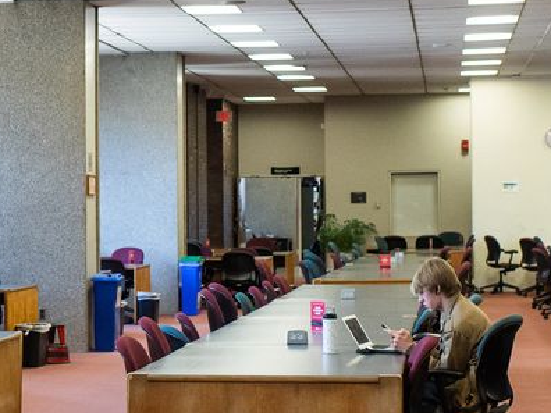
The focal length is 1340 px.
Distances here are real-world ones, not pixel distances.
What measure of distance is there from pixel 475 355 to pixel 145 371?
1.76 meters

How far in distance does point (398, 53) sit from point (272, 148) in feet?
28.9

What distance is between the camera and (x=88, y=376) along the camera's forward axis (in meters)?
11.3

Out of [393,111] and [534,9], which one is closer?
[534,9]

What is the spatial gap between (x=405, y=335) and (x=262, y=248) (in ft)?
49.5

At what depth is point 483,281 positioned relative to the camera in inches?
838

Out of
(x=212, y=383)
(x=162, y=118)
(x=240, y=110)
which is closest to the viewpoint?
(x=212, y=383)

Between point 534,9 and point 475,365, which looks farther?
point 534,9

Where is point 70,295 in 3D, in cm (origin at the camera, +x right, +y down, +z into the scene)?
(-198, 86, 1286)

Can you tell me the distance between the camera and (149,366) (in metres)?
5.96

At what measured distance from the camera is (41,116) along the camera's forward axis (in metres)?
12.8

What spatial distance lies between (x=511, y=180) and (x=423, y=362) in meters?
15.3

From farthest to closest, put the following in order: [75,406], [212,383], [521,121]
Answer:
[521,121]
[75,406]
[212,383]

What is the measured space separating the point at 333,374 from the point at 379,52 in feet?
40.6

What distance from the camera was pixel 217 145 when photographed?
2456 centimetres

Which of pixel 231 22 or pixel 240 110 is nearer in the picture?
pixel 231 22

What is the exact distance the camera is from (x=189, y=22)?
14.5m

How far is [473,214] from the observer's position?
21333 millimetres

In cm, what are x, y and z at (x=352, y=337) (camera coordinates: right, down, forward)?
(40, 68, 704)

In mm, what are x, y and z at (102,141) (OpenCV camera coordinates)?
(-2274, -858, 17420)

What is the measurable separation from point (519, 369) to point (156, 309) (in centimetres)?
549

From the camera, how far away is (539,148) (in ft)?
69.3

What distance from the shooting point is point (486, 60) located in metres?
18.9
